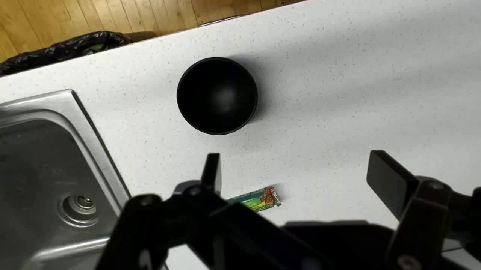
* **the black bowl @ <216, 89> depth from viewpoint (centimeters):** 46.5
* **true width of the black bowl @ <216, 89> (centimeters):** 12.0
